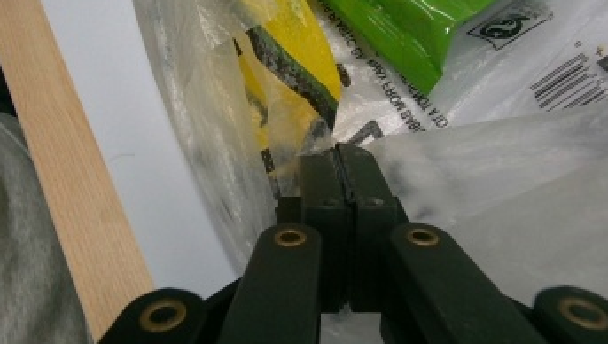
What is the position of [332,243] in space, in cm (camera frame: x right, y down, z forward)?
(0.6, 1.5, 7.9)

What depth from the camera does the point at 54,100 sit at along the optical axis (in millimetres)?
153

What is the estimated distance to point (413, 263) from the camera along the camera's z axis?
65 millimetres

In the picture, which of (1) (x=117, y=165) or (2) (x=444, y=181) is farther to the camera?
(1) (x=117, y=165)

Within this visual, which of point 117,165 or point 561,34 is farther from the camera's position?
point 117,165

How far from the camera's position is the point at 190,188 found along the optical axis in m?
0.121

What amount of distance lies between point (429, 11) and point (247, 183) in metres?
0.070

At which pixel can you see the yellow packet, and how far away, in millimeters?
(286, 32), 105 millimeters

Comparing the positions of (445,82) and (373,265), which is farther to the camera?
(445,82)

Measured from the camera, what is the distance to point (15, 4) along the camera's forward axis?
17.8 centimetres

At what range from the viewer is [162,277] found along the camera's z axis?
4.59 inches

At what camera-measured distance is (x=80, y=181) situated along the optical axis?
13.6 centimetres

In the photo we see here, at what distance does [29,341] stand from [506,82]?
184 mm

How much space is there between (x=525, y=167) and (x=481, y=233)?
22 millimetres

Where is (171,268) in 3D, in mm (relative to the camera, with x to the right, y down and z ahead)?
(-40, 29, 117)

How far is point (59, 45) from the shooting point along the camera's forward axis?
159 millimetres

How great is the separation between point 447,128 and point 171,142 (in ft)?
0.291

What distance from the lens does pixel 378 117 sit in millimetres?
102
